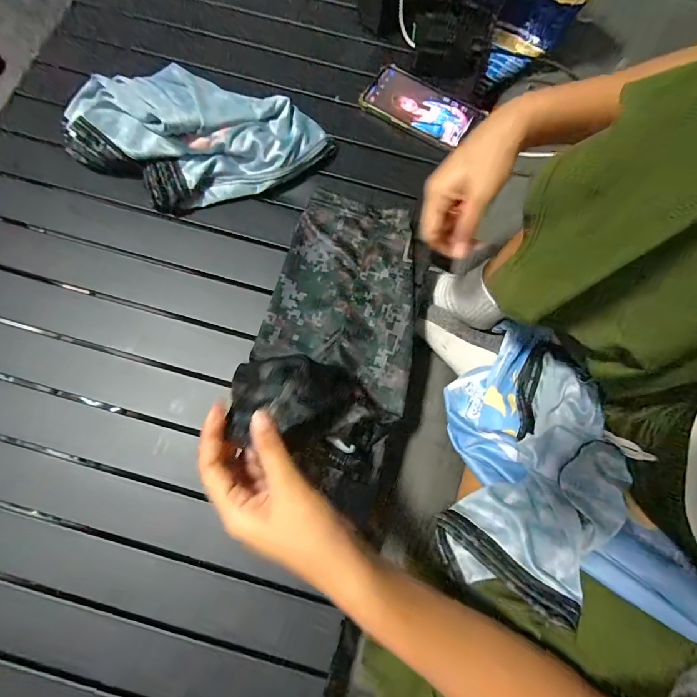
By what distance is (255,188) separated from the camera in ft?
1.533

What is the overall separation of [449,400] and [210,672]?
363 mm

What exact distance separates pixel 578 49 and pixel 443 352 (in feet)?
1.717

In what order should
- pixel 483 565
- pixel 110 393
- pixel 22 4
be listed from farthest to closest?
pixel 22 4 → pixel 110 393 → pixel 483 565

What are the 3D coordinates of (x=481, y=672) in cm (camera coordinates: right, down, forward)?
(8.4, 20.5, 23.8)

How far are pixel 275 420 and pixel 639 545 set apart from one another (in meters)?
0.350

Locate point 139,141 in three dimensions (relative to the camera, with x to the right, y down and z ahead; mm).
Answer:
(-245, -242, 439)

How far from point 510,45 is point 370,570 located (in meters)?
0.726

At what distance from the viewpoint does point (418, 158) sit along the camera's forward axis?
506 millimetres

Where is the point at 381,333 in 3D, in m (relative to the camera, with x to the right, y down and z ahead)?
(0.038, -0.018, 0.430)

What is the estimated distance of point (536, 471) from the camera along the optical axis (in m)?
0.404

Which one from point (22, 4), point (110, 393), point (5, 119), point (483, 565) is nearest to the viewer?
point (483, 565)

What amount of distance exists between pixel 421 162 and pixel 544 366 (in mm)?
308

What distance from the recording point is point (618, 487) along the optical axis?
34.9 cm

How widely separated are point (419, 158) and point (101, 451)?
520mm

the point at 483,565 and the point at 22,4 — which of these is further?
the point at 22,4

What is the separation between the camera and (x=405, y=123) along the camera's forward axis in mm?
504

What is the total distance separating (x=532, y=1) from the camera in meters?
0.564

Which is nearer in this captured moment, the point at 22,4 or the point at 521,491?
the point at 521,491

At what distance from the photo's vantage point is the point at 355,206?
1.501 feet

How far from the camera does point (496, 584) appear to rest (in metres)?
0.329

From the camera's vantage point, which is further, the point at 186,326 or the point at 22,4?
the point at 22,4

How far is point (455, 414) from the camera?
45.3cm
